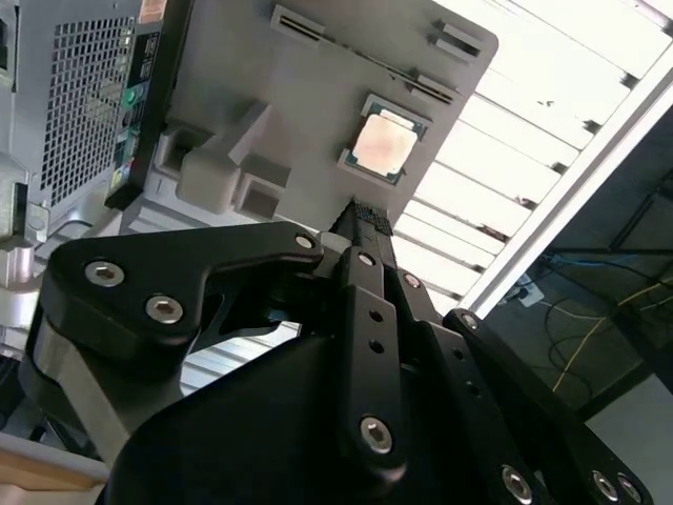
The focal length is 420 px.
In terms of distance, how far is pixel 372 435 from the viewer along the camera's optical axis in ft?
0.221

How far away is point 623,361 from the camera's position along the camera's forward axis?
1562 mm

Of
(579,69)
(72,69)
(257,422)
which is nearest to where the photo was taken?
(257,422)

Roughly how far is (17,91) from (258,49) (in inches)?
6.97

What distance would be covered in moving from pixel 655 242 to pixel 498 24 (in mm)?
1325

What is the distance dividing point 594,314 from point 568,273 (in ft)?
0.755

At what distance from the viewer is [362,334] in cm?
8.6

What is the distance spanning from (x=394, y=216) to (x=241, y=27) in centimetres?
19.8

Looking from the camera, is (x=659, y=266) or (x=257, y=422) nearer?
(x=257, y=422)

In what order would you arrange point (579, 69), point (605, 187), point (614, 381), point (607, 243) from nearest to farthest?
point (579, 69) < point (605, 187) < point (607, 243) < point (614, 381)

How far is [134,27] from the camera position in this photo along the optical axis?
261 millimetres

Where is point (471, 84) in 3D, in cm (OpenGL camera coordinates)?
(10.6, 12.7, -32.0)

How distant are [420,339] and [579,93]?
0.320 m

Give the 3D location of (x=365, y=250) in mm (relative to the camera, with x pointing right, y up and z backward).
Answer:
(9, 0, -128)

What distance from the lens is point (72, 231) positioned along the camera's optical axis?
0.998 ft

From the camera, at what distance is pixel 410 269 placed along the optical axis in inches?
16.62

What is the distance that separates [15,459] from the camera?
2.750ft

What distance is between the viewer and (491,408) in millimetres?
83

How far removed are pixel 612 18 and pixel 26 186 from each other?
398 millimetres

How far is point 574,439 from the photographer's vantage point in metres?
0.092

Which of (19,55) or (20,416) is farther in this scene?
(20,416)

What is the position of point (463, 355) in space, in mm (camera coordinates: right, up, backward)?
(30, -25, -97)

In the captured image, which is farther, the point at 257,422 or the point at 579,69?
the point at 579,69
